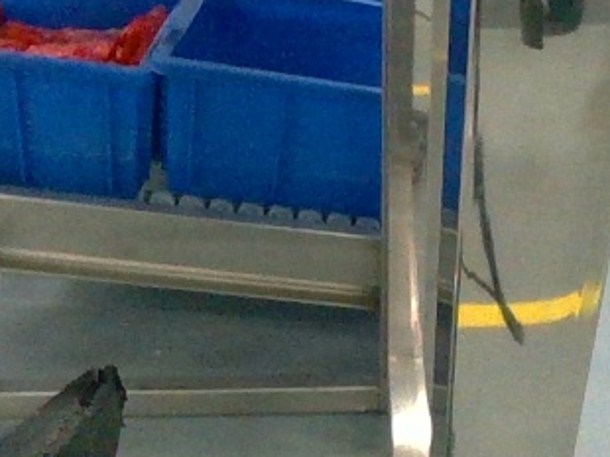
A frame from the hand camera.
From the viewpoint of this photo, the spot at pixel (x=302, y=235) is 912 mm away.
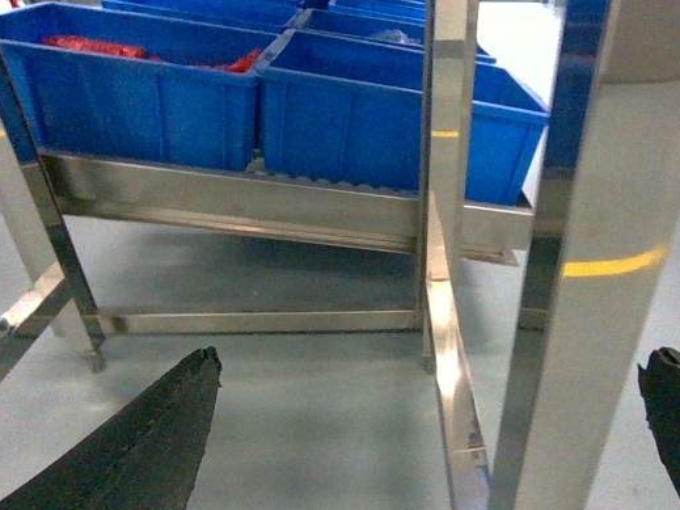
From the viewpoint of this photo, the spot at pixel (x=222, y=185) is 847 mm away.
